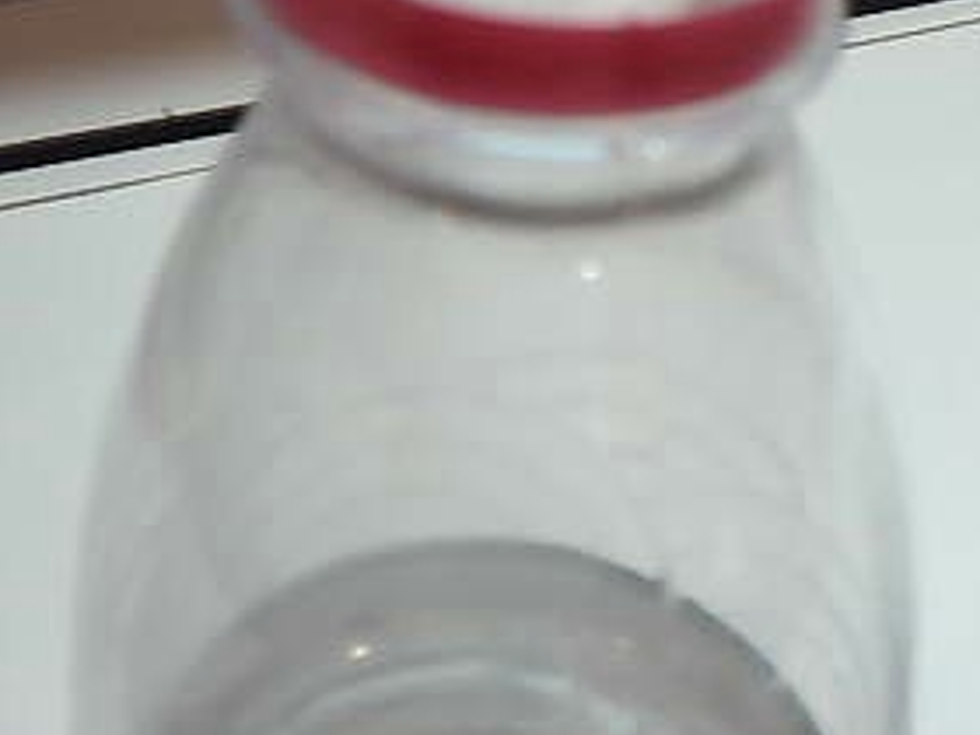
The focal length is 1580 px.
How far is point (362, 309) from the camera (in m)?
0.391
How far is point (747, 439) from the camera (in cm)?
36.7
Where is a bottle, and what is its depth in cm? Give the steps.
Location: (498, 467)
Opposite edges: (134, 360), (855, 360)
Size in the image = 855 − 134 = 721 px
Physical size ≈ 17.3 cm
Depth = focal length × physical size ÷ size in the image = 1580 × 17.3 ÷ 721 = 37.9 cm
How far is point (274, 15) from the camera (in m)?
0.498
